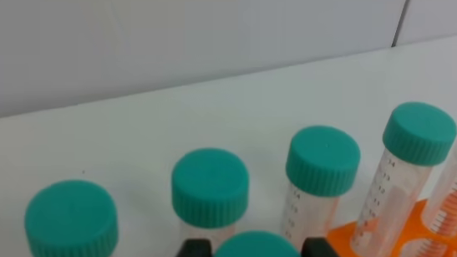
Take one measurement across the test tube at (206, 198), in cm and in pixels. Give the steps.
True span ≈ 2.0 cm
Edges: (172, 197), (248, 201)
Span in pixels = √((248 - 172)² + (201 - 197)²) = 76 px
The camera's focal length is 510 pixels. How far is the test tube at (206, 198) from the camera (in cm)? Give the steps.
Distance = focal length · true span / span in pixels = 510 · 2.0 / 76 = 13.4 cm
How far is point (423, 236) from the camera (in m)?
0.215
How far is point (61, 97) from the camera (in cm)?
35.9
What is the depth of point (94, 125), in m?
0.346
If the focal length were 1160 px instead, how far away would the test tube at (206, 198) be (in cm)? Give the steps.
Distance = focal length · true span / span in pixels = 1160 · 2.0 / 76 = 30.5 cm
